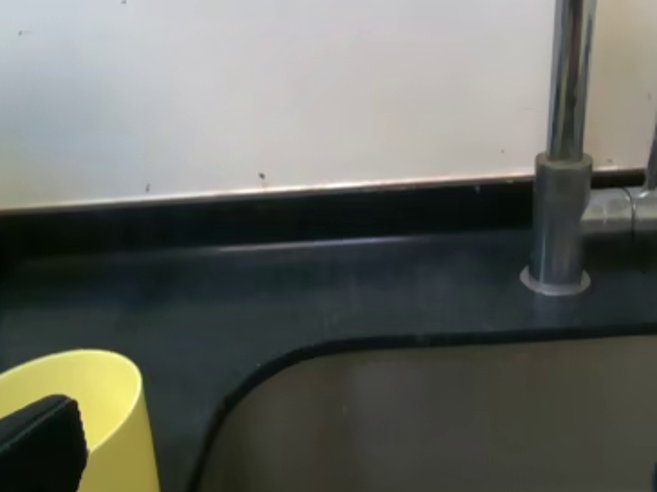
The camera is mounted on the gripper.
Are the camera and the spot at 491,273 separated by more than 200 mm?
yes
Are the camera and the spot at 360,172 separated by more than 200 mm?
yes
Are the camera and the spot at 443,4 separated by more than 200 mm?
yes
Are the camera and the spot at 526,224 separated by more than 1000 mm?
no
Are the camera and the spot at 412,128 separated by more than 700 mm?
no
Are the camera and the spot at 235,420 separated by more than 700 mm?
no
